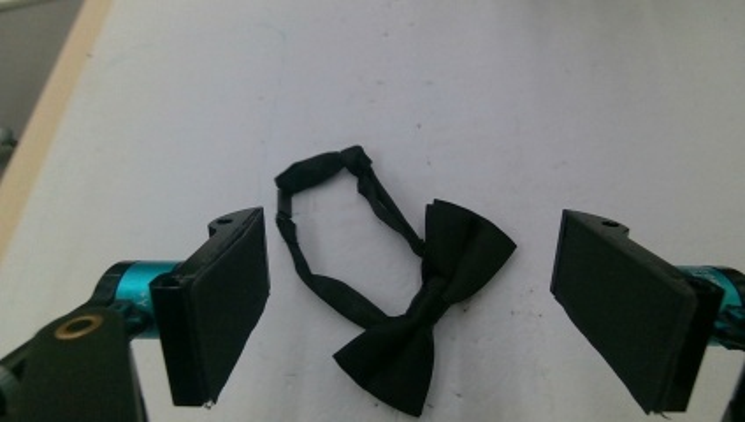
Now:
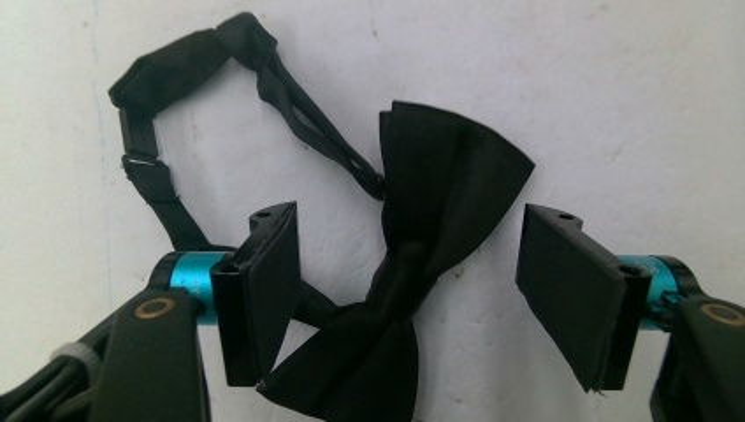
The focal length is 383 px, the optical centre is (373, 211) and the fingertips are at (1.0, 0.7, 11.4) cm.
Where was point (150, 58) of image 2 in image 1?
[299, 164]
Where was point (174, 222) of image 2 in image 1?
[295, 256]
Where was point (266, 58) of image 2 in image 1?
[365, 170]
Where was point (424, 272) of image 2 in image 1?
[442, 298]
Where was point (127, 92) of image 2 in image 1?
[284, 180]
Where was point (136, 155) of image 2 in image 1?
[282, 214]
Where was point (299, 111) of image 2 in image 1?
[380, 202]
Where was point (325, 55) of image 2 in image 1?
[398, 172]
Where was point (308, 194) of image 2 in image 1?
[377, 250]
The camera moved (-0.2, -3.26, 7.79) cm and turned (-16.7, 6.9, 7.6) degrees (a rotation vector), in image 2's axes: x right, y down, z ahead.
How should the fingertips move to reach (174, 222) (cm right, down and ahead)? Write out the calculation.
In image 1: (295, 256)
Lens distortion: small
With the camera's turn undone = (295, 256) rotated by (16.7, -6.9, -7.6) degrees = (244, 157)
Shift in x = 244 - 174 = 70 px
Pixels from centre = 244 - 373 = -129 px
Depth = (focal length * move right - pixels from centre * move ahead) / shift = (383 * (-0.2) - (-129) * 7.79) / 70 = (-76.6 - (-1004.91)) / 70 = 928.31 / 70 = 13.3 cm
Right of the camera = (x - centre x) * depth / focal length = (174 - 373) * 13.3 / 383 = -6.9 cm
Down from the camera = (y - centre y) * depth / focal length = (222 - 211) * 13.3 / 383 = 0.4 cm
From the fingertips = (right, down, depth) - fingertips = (-6.9, 0.4, 13.3) - (1.0, 0.7, 11.4) = (-7.9, -0.3, 1.9) cm
Between the fingers? no
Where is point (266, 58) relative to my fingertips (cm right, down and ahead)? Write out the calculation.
In image 1: (365, 170)
Lens distortion: small
With the camera's turn undone = (365, 170) rotated by (16.7, -6.9, -7.6) degrees = (302, 54)
Shift in x = 302 - 266 = 36 px
Pixels from centre = 302 - 373 = -71 px
Depth = (focal length * move right - pixels from centre * move ahead) / shift = (383 * (-0.2) - (-71) * 7.79) / 36 = (-76.6 - (-553.09)) / 36 = 476.49 / 36 = 13.2 cm
Right of the camera = (x - centre x) * depth / focal length = (266 - 373) * 13.2 / 383 = -3.7 cm
Down from the camera = (y - centre y) * depth / focal length = (58 - 211) * 13.2 / 383 = -5.3 cm
From the fingertips = (right, down, depth) - fingertips = (-3.7, -5.3, 13.2) - (1.0, 0.7, 11.4) = (-4.7, -6.0, 1.8) cm
Between the fingers? no
